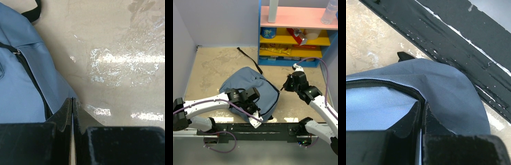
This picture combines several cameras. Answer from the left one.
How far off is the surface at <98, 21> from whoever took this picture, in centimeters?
29.5
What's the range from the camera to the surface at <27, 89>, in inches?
8.6
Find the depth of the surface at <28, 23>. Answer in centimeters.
26.6
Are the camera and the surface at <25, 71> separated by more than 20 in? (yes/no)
No
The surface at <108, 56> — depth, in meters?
0.293
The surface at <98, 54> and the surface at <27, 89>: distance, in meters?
0.165
